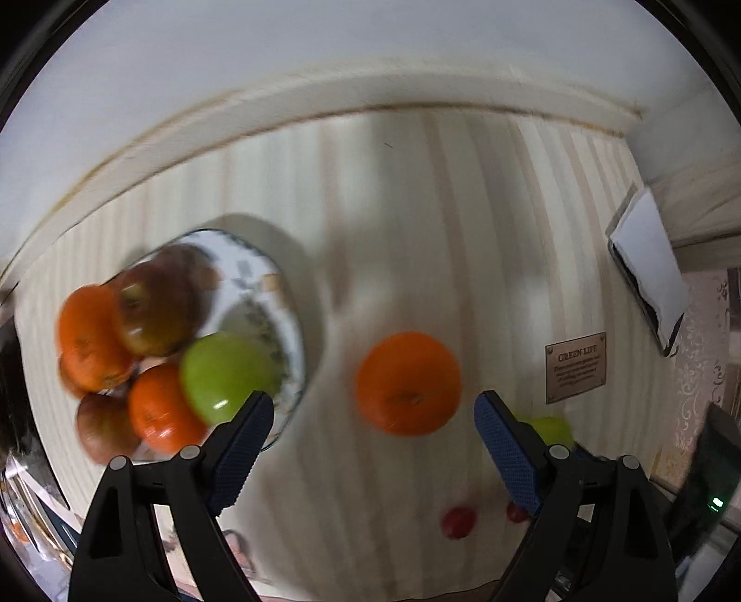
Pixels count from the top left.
Input: Measure the green fruit at column 222, row 366 to the orange at column 407, row 381, straight line.
Output: Around 9.7 centimetres, point to point.
Input: How much is the width of the orange at column 407, row 381?
Output: roughly 5.9 centimetres
